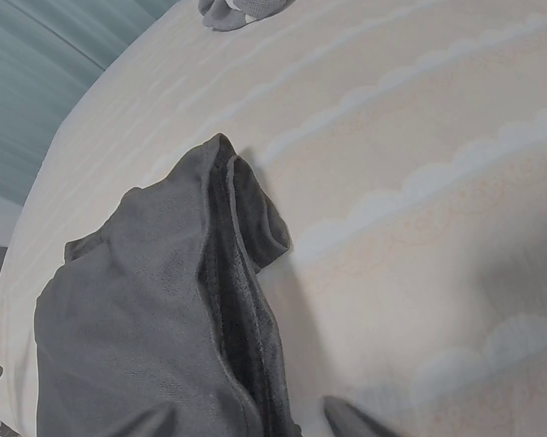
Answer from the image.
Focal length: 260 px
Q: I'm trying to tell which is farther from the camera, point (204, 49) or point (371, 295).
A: Point (204, 49).
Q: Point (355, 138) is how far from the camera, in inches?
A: 5.8 inches.
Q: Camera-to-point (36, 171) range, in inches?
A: 64.5 inches.
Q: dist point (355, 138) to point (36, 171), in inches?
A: 98.8 inches.
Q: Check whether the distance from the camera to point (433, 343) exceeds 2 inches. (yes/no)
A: Yes.
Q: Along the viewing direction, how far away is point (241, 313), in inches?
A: 5.1 inches.
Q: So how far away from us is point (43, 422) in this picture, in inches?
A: 6.8 inches.
